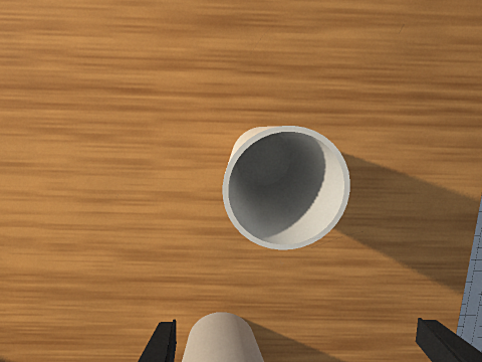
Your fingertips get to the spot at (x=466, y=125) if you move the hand 16.4 centimetres right, 4.8 centimetres up and 19.2 centimetres forward.
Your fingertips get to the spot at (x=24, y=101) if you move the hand 16.1 centimetres left, 6.6 centimetres up and 18.9 centimetres forward.
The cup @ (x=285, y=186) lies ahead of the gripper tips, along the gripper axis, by 17.0 centimetres.
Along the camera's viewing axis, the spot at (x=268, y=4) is 28.3 centimetres out.
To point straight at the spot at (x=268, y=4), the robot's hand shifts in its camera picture up.
